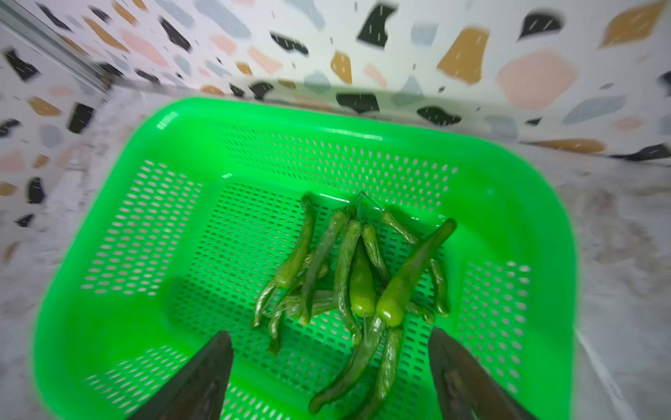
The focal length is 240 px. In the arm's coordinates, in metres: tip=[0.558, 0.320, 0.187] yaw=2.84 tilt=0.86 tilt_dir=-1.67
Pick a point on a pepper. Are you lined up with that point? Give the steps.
Pepper: pixel (397, 295)
Where the gripper would land if it went straight down: (364, 324)
Error right in the image ≈ 0.029 m
Error up in the image ≈ 0.022 m
Image right, in the arm's axes = (cos(yaw), sin(yaw)) = (cos(2.84), sin(2.84)) = (-0.955, 0.297)
Image up, in the arm's axes = (-sin(yaw), cos(yaw)) = (-0.297, -0.955)
Move = error right × image right + error up × image up = 0.029 × (-0.955, 0.297) + 0.022 × (-0.297, -0.955) = (-0.034, -0.012) m
Target = tip + move = (0.558, 0.320) + (-0.034, -0.012) = (0.524, 0.308) m
Length of the move = √((-0.034)² + (-0.012)²) = 0.036 m
Lined up (within 0.02 m)? 0.036 ≥ 0.02, so no
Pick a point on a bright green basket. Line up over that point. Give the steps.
Bright green basket: pixel (187, 235)
Where the gripper would land if it went straight down: (364, 324)
Error right in the image ≈ -0.216 m
Error up in the image ≈ 0.089 m
Image right, in the arm's axes = (cos(yaw), sin(yaw)) = (cos(2.84), sin(2.84)) = (-0.955, 0.297)
Image up, in the arm's axes = (-sin(yaw), cos(yaw)) = (-0.297, -0.955)
Move = error right × image right + error up × image up = -0.216 × (-0.955, 0.297) + 0.089 × (-0.297, -0.955) = (0.180, -0.149) m
Target = tip + move = (0.558, 0.320) + (0.180, -0.149) = (0.738, 0.171) m
Length of the move = √(0.180² + (-0.149)²) = 0.234 m
Already lined up (within 0.02 m)? 0.234 ≥ 0.02, so no
